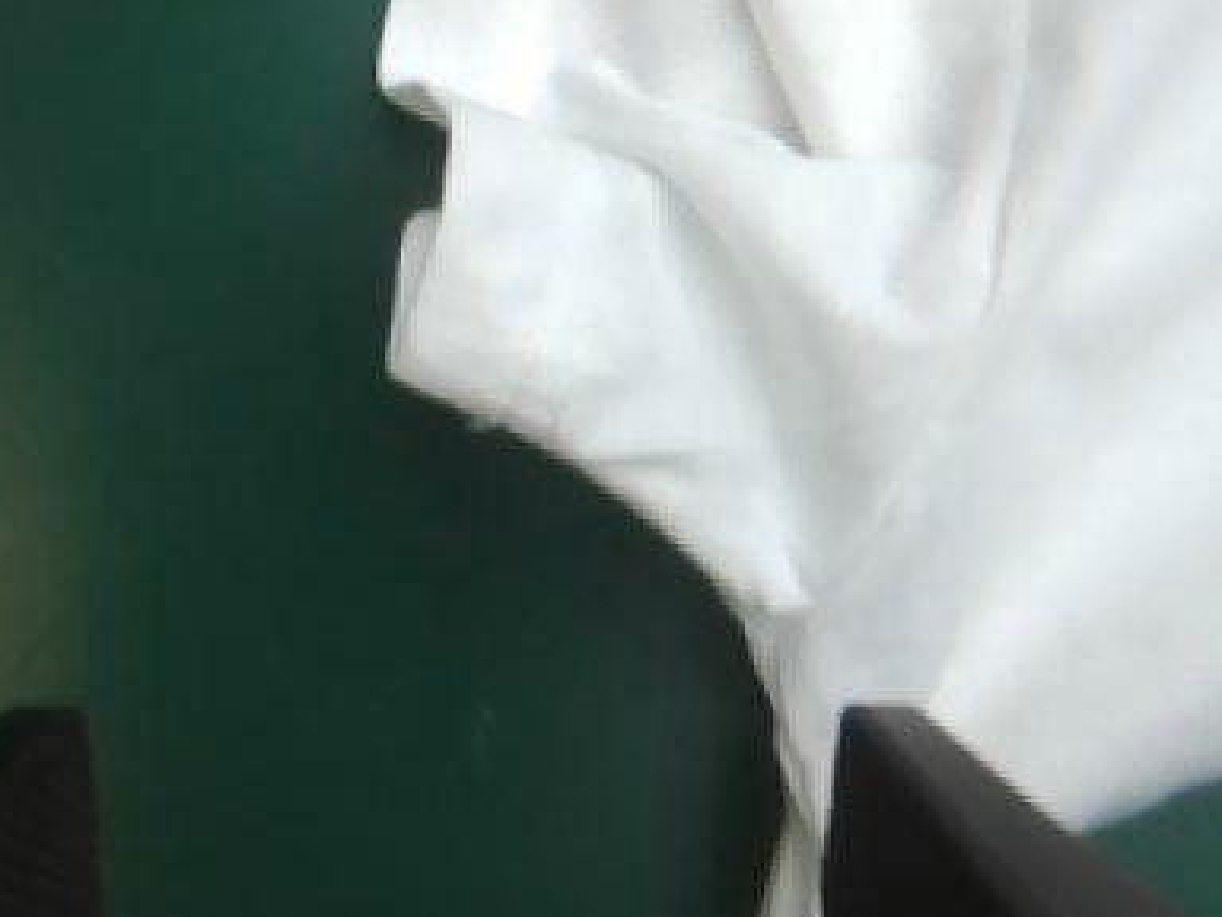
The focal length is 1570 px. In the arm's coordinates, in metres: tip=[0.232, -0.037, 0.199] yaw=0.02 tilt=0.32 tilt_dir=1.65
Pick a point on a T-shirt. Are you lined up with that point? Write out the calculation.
T-shirt: at (984, 192)
Spot straight below the gripper: (483, 576)
Error right in the image ≈ 0.076 m
Error up in the image ≈ 0.056 m
Image right, in the arm's axes = (cos(yaw), sin(yaw)) = (cos(0.02), sin(0.02)) = (1.000, 0.020)
Image up, in the arm's axes = (-sin(yaw), cos(yaw)) = (-0.020, 1.000)
Move = error right × image right + error up × image up = 0.076 × (1.000, 0.020) + 0.056 × (-0.020, 1.000) = (0.075, 0.058) m
Target = tip + move = (0.232, -0.037) + (0.075, 0.058) = (0.307, 0.021) m
Distance to move = √(0.075² + 0.058²) = 0.095 m
Lined up (within 0.02 m)? 0.095 ≥ 0.02, so no
